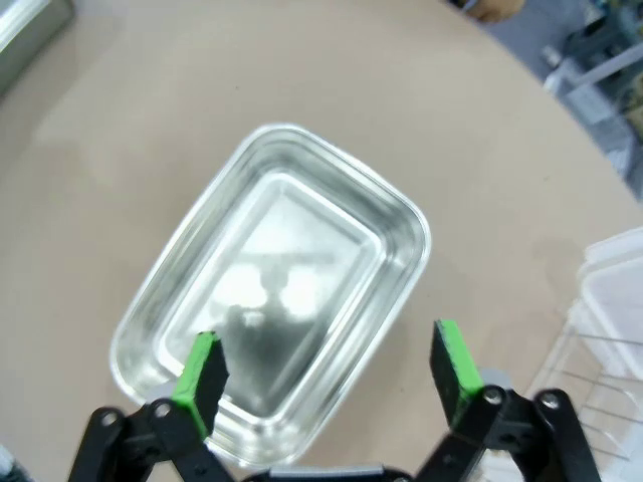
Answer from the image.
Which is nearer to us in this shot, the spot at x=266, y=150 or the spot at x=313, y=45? the spot at x=266, y=150
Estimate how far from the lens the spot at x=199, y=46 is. about 25.5 cm
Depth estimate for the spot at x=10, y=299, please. about 21.7 cm
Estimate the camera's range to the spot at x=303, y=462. about 24.2 cm
